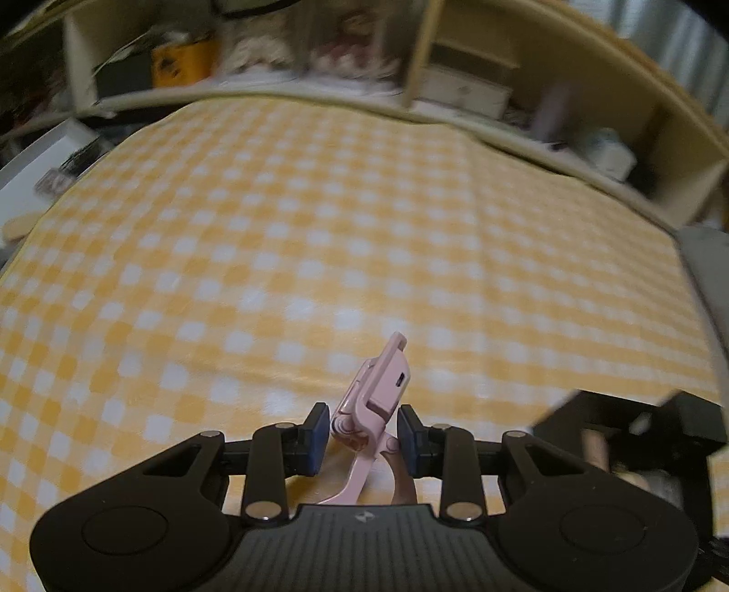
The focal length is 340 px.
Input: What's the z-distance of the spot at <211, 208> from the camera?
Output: 303mm
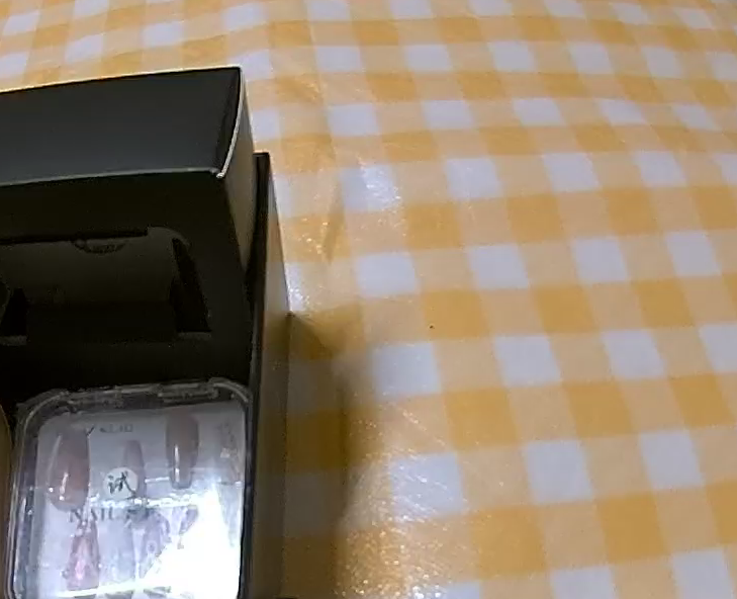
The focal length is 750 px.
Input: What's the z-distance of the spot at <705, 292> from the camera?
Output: 256mm
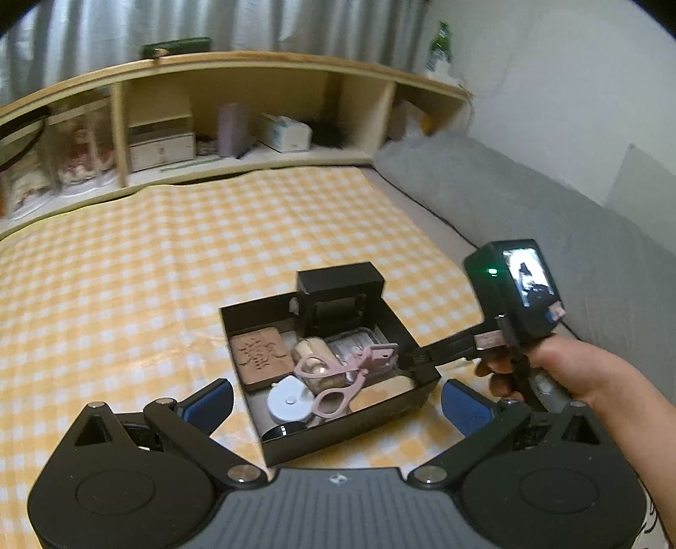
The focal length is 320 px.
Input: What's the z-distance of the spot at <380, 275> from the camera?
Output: 376mm
